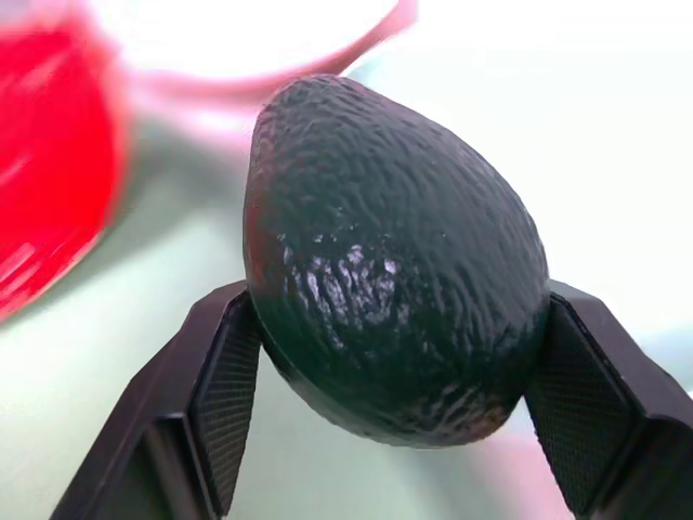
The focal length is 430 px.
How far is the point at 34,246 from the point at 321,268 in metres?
0.132

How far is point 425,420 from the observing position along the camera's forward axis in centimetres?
6.7

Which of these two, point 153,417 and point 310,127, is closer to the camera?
point 153,417

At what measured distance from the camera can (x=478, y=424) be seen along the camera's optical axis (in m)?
0.070

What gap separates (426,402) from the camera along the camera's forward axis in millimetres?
64

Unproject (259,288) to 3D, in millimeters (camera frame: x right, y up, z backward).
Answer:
(-14, -5, -72)

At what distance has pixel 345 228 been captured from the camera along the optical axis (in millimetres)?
65

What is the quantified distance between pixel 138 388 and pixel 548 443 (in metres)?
0.071

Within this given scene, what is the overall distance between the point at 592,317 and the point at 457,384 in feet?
0.087

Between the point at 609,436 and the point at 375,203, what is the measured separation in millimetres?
49

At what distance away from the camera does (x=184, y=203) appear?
0.612 feet

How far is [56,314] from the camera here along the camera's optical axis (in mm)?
174

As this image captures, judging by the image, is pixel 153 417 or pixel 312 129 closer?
pixel 153 417

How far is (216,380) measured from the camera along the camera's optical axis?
0.210ft

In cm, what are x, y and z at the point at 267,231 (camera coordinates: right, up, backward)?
(-1.2, 0.5, -7.1)

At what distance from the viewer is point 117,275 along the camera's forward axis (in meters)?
0.179

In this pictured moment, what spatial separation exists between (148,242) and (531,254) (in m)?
0.158

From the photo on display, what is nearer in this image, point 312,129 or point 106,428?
point 106,428

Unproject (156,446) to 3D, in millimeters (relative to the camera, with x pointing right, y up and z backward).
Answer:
(-25, -25, -57)

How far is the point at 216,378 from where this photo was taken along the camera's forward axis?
0.064 metres

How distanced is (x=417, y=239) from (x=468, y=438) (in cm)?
3.6
